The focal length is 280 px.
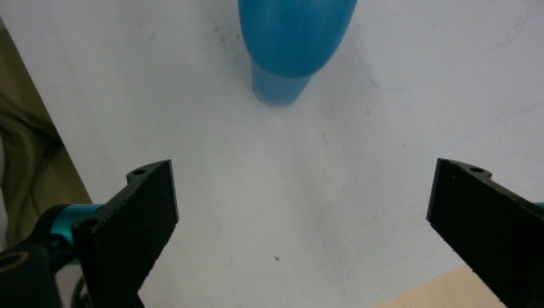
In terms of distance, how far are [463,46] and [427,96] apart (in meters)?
0.061

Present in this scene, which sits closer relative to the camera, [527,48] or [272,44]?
[272,44]

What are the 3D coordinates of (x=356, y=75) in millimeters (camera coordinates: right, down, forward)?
(83, -77, 274)

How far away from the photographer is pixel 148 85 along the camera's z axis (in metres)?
0.268

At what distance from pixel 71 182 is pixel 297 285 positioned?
1.087 ft

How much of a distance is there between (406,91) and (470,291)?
8.82 inches

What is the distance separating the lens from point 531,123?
284 mm

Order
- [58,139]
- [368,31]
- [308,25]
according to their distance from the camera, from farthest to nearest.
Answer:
[58,139] → [368,31] → [308,25]

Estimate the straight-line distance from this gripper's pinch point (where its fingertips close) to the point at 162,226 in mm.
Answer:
52

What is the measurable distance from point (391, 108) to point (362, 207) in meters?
0.104

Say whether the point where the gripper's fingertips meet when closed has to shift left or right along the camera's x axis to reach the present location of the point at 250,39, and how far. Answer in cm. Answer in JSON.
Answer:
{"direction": "left", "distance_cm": 1.8}

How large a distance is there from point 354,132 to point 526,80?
18.4 centimetres

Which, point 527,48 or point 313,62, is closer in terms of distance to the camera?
point 313,62

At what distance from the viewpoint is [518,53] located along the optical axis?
279 mm

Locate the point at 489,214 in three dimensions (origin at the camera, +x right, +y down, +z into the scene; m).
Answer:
(0.057, 0.016, 0.073)

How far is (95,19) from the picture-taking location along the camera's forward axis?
263mm

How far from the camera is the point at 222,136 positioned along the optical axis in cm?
27.3

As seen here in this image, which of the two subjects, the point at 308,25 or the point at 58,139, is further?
the point at 58,139

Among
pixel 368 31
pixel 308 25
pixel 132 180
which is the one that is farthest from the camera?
pixel 368 31

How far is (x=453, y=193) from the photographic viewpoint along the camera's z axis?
3.41 inches

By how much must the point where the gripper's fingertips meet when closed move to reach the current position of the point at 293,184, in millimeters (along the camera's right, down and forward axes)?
(13, 24, 166)

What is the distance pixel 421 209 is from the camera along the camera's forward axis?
286 mm

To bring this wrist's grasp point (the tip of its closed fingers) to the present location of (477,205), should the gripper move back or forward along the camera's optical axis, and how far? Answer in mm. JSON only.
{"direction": "back", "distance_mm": 36}

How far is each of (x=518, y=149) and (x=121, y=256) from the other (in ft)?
1.198

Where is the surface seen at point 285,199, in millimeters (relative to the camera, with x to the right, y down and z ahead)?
(14, 46, 279)

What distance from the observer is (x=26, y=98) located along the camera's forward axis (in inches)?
15.11

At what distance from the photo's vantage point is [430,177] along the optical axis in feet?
0.932
